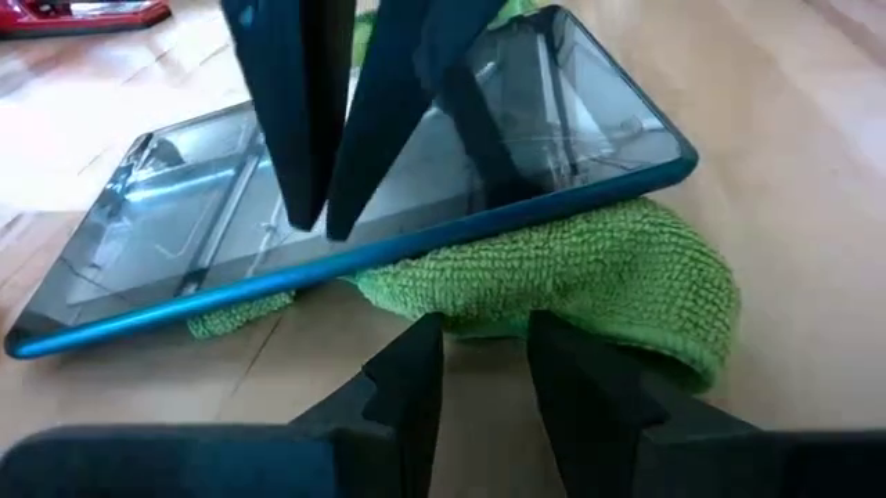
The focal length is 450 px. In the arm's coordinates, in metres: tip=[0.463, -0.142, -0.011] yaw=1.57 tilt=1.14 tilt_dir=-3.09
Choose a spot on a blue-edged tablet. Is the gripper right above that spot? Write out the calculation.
Blue-edged tablet: pixel (373, 235)
Going straight down, the gripper lands at: (490, 358)
Error right in the picture ≈ -0.030 m
Error up in the picture ≈ 0.027 m
Picture right, in the arm's axes = (cos(yaw), sin(yaw)) = (cos(1.57), sin(1.57)) = (0.001, 1.000)
Picture up, in the arm's axes = (-sin(yaw), cos(yaw)) = (-1.000, 0.001)
Move = error right · picture right + error up · picture up = -0.030 · (0.001, 1.000) + 0.027 · (-1.000, 0.001) = (-0.027, -0.030) m
Target = tip + move = (0.463, -0.142) + (-0.027, -0.030) = (0.436, -0.172) m
Length of the move = √((-0.027)² + (-0.030)²) = 0.040 m
Lined up (within 0.02 m)? 0.040 ≥ 0.02, so no
